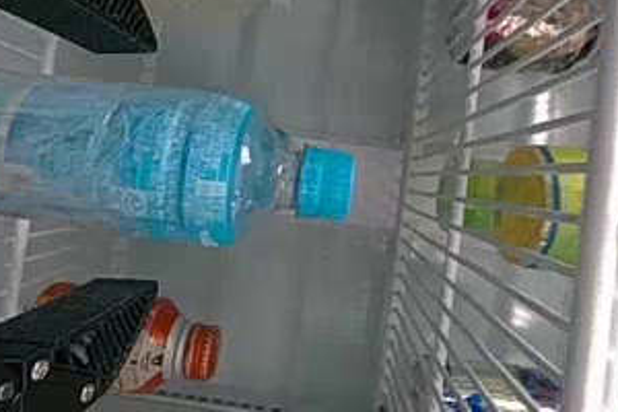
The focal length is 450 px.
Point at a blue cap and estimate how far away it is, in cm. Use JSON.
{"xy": [326, 194], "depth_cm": 19.1}
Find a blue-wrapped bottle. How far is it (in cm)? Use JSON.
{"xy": [155, 159], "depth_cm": 16.8}
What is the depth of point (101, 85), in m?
0.190
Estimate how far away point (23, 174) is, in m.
0.172
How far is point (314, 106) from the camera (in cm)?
47.2
